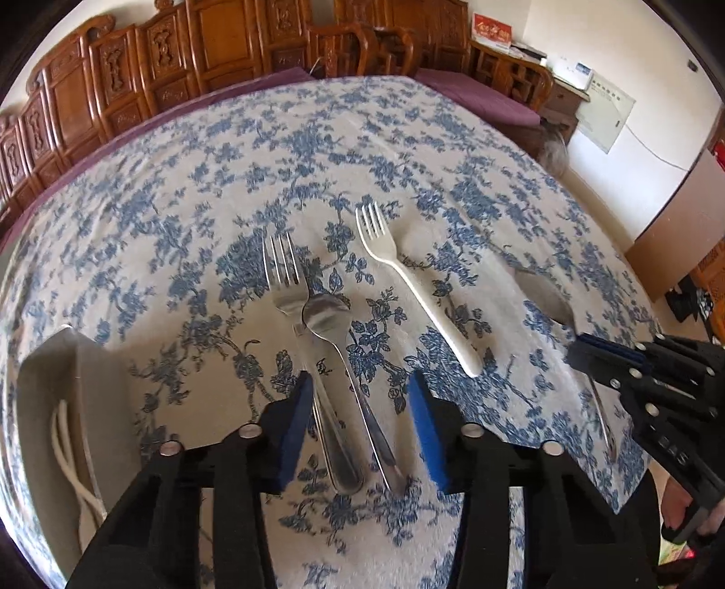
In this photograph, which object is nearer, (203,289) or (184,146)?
(203,289)

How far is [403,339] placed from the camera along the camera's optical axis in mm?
183

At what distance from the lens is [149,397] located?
14.8 cm

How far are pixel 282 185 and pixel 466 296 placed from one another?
0.202 m

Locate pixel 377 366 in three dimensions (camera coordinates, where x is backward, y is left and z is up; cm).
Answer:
(-17.3, -1.0, -3.7)

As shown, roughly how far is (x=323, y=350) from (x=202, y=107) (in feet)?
3.187

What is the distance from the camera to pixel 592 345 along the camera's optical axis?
12.3 centimetres

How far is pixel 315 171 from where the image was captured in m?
0.265

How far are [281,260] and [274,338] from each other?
64 millimetres

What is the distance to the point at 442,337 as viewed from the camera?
185 millimetres

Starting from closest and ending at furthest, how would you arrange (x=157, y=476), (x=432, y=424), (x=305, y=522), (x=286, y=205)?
1. (x=157, y=476)
2. (x=432, y=424)
3. (x=305, y=522)
4. (x=286, y=205)

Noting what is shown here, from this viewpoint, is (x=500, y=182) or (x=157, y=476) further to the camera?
(x=500, y=182)

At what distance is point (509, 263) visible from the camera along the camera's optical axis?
8.74 inches

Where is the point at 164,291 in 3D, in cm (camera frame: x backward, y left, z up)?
(-18.8, 16.3, 1.4)

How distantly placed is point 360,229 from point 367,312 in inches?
3.04

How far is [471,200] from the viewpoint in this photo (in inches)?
10.17

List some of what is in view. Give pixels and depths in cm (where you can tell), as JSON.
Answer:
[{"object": "tray", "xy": [50, 390]}, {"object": "metal fork", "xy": [290, 290], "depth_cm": 19.5}, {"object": "white fork", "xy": [417, 290], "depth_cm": 19.5}]

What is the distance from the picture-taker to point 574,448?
0.146 meters
